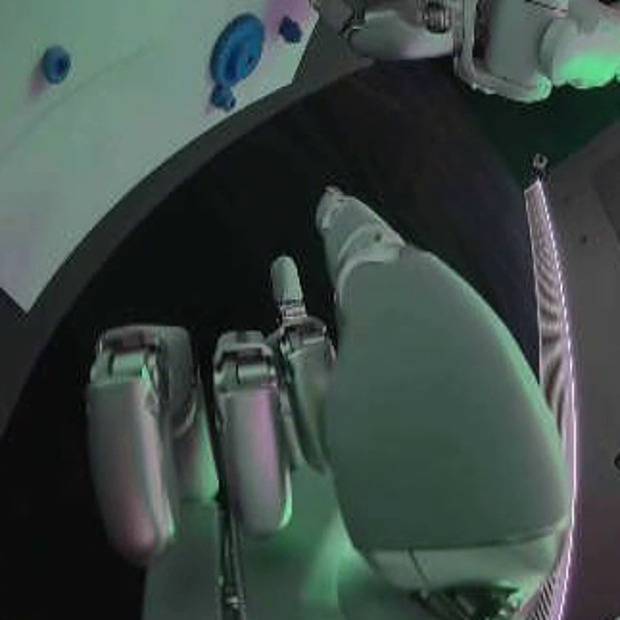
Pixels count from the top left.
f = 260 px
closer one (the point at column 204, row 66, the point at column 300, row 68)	The point at column 204, row 66.
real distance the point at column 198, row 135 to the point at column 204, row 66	2.8 inches.
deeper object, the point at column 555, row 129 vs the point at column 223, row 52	The point at column 555, row 129.
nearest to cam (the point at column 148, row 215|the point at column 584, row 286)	The point at column 148, row 215.
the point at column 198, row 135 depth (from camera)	9.8 inches.
